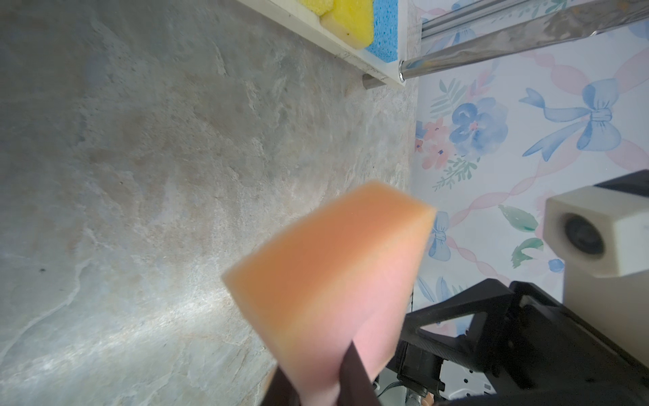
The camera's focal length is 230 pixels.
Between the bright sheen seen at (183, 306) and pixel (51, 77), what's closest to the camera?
pixel (51, 77)
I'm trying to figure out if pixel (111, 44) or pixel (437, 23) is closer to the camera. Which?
pixel (111, 44)
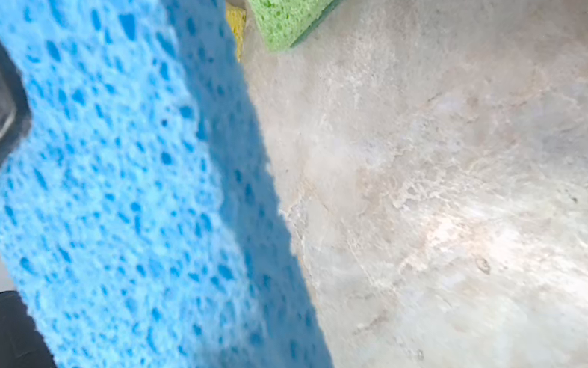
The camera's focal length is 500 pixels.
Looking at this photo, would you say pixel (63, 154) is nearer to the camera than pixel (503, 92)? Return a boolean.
true
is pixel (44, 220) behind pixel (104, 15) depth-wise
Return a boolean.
true
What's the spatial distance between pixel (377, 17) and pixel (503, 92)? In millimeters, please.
about 67 mm
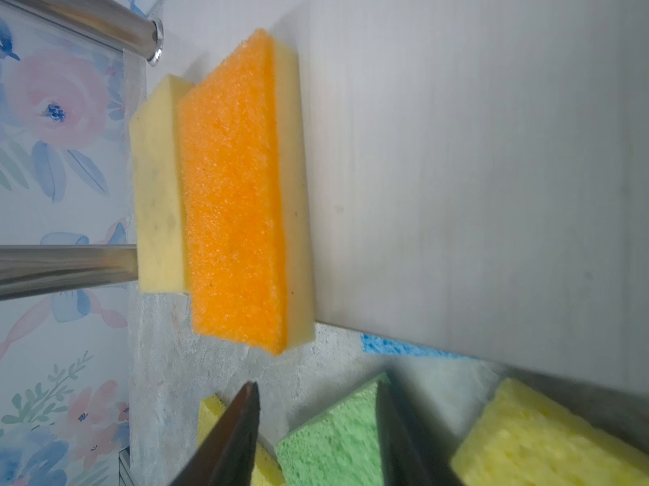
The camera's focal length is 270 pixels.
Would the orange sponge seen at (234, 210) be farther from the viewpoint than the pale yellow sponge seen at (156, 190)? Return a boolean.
false
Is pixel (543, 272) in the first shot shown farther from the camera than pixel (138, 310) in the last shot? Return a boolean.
true
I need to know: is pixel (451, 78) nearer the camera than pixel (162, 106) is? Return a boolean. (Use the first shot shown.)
false
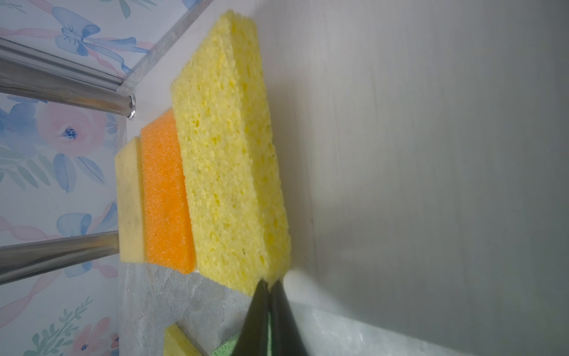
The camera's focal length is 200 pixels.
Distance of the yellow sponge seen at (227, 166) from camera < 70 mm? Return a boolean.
false
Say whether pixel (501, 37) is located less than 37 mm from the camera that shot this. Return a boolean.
false
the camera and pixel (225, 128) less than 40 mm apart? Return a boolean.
false
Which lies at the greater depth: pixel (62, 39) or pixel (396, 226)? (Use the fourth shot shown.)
pixel (62, 39)
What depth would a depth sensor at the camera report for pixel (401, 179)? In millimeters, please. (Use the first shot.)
about 600 mm
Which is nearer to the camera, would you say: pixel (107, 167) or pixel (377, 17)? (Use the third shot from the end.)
pixel (107, 167)
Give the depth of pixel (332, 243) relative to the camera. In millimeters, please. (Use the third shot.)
about 109 mm
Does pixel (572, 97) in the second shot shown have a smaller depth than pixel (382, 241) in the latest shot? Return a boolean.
false
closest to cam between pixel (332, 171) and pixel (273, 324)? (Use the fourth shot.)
pixel (273, 324)
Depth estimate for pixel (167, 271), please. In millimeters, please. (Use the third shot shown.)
about 156 mm
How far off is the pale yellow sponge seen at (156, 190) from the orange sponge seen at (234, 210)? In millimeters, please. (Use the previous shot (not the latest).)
about 83 mm
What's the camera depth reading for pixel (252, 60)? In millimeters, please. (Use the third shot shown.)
about 104 mm
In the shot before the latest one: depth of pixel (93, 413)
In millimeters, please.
about 488 mm
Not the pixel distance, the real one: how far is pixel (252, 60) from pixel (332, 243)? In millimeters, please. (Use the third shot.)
about 73 mm
